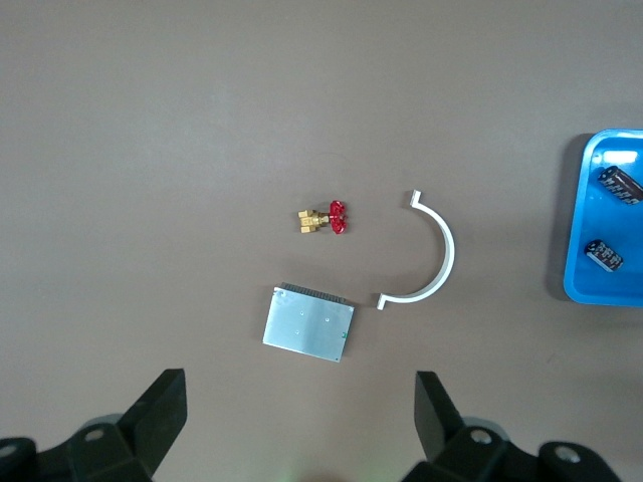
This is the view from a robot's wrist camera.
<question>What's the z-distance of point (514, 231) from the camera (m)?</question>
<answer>approx. 0.618 m</answer>
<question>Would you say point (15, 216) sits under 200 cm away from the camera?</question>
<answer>yes</answer>
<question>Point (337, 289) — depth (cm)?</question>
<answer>approx. 65.2 cm</answer>
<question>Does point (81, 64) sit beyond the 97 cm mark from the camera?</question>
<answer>no</answer>
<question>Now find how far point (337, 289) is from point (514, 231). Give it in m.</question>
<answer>approx. 0.300 m</answer>
